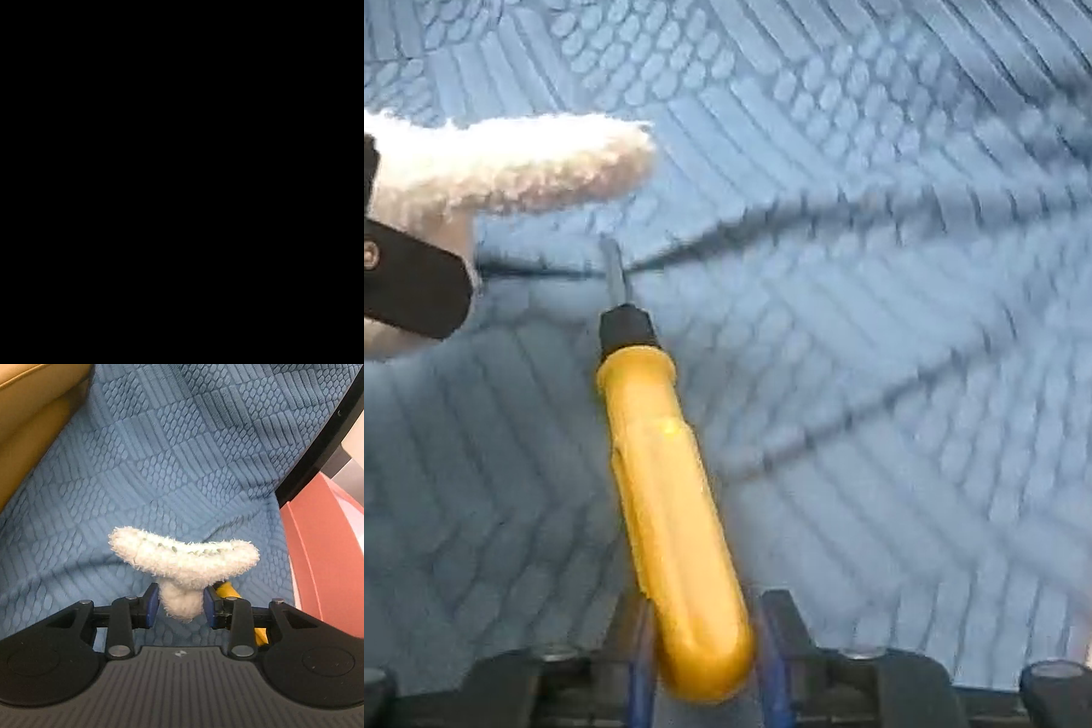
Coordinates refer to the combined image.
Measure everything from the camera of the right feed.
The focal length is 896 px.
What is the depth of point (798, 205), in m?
0.296
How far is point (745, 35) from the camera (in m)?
0.345
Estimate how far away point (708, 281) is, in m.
0.271
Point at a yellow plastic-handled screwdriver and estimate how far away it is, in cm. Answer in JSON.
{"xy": [678, 498], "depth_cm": 15.4}
